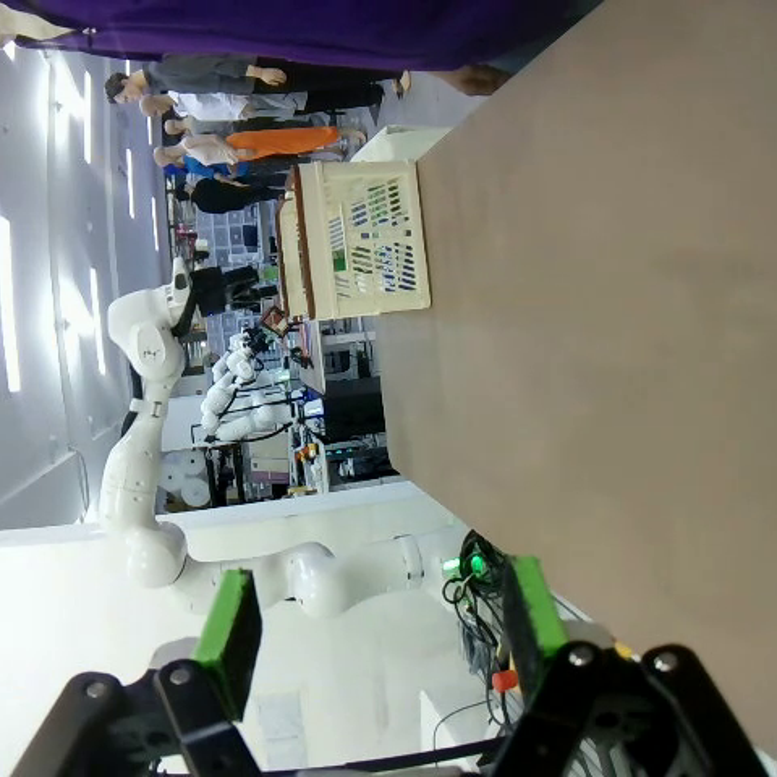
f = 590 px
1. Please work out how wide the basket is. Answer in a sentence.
From the image, the width of the basket is estimated at 177 mm.
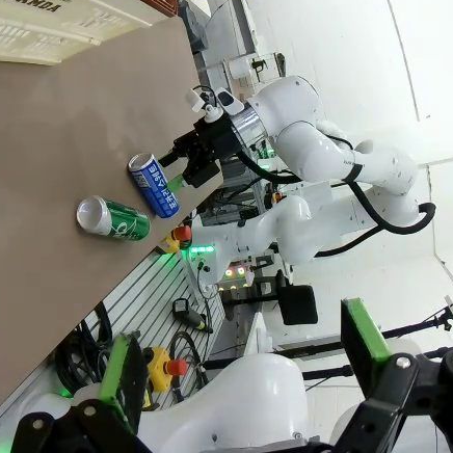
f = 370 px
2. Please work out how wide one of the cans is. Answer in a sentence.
From the image, the width of one of the cans is estimated at 57 mm.
